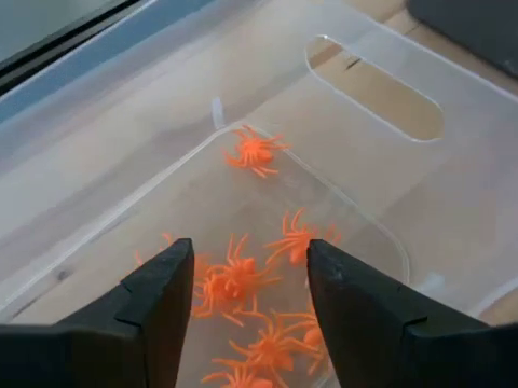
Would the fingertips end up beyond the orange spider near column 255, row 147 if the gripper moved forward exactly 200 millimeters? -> yep
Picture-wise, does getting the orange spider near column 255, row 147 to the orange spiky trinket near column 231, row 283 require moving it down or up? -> down
